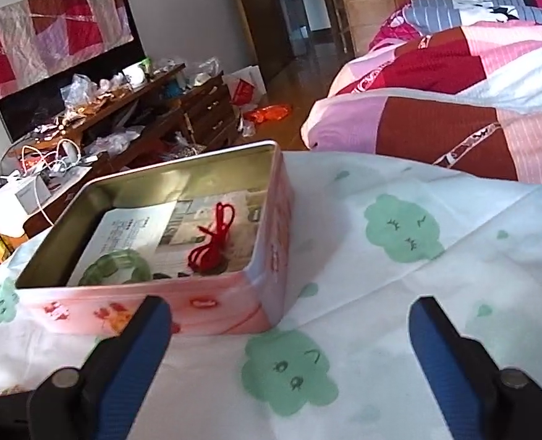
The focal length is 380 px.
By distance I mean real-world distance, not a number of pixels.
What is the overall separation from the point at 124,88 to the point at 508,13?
56.12 inches

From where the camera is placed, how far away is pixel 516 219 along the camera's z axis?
20.4 centimetres

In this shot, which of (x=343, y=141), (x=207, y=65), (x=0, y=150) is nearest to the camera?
(x=343, y=141)

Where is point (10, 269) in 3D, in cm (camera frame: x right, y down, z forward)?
(-27.9, 5.6, 33.5)

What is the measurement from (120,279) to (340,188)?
19.1 cm

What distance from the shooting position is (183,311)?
21.1cm

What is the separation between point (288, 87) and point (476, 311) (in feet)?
9.879

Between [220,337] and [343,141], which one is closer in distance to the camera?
[220,337]

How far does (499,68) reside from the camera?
1.755 feet

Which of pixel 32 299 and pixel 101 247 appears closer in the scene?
pixel 32 299

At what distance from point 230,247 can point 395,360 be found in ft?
0.504

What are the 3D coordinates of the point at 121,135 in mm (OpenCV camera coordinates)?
(-601, -334, 1408)

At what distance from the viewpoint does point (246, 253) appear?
27.4 centimetres

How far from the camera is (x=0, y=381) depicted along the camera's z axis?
0.218 m

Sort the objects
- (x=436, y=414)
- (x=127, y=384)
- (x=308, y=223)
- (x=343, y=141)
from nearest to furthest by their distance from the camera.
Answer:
(x=127, y=384)
(x=436, y=414)
(x=308, y=223)
(x=343, y=141)

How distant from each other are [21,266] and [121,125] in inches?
56.85

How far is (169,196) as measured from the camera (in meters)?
0.355

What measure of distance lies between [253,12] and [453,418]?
11.319ft

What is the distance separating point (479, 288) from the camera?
182mm

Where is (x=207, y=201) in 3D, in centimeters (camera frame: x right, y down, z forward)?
(-5.8, -1.7, 34.4)

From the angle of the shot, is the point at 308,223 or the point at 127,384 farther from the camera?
the point at 308,223

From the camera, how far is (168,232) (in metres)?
0.324

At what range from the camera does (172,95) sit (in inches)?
69.47
